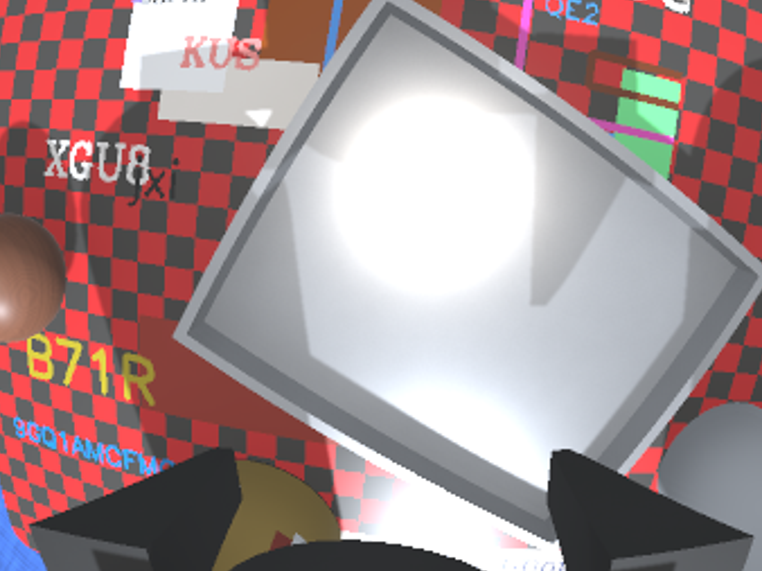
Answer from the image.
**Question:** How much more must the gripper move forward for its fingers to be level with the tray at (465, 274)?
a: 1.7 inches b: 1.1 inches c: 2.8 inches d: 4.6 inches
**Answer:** a

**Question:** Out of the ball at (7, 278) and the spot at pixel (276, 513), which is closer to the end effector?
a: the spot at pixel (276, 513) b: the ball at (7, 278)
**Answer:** a

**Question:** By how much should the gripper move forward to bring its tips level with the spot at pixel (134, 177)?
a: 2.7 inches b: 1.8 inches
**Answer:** b

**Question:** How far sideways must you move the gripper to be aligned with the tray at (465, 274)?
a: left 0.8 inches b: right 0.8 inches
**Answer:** b

